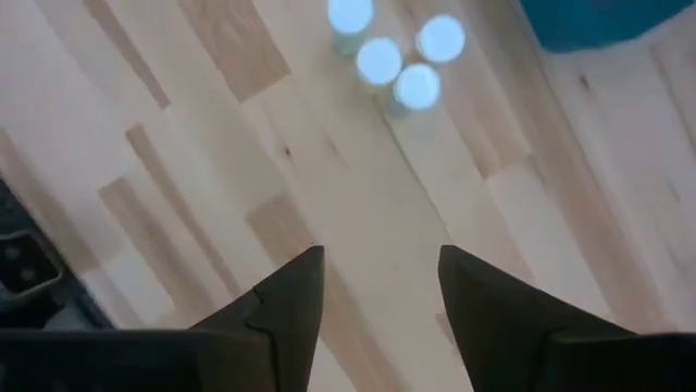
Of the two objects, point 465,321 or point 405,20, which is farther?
point 405,20

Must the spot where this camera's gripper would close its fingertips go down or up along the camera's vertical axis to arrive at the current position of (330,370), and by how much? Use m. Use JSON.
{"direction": "down", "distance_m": 0.126}

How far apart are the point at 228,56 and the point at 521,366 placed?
268 mm

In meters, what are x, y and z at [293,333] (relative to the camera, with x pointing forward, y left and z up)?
(0.070, 0.011, -0.027)

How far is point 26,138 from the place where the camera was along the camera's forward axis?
0.27 m

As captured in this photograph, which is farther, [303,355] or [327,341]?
[327,341]

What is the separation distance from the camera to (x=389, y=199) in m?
0.28

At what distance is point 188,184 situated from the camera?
273 millimetres

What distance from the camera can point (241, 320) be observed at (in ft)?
0.20

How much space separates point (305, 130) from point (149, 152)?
0.396 feet

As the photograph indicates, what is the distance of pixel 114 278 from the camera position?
282 millimetres

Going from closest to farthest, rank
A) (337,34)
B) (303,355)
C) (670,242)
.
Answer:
(303,355), (337,34), (670,242)

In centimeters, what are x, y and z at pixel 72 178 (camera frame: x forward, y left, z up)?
(27.1, 21.6, 1.6)

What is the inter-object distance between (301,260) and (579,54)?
11.16 inches

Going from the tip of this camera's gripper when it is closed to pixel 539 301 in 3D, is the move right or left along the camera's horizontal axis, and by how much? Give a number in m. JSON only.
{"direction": "right", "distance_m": 0.027}

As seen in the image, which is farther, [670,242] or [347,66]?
[670,242]

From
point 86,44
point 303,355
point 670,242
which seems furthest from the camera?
point 670,242

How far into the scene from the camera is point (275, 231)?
280mm

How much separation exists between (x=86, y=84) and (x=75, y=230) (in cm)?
11.3

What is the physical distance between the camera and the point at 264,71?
0.26 m

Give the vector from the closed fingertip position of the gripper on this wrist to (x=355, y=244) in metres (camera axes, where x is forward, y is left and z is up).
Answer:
(0.173, 0.007, -0.018)

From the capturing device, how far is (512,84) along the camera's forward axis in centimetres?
26.8

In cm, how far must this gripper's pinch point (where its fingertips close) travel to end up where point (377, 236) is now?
17.4

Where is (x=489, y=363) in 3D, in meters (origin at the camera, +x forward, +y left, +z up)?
(0.076, -0.030, -0.036)

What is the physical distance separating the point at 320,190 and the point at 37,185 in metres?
0.22

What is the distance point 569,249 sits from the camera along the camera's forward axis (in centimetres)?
28.6

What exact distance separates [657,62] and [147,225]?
1.359ft
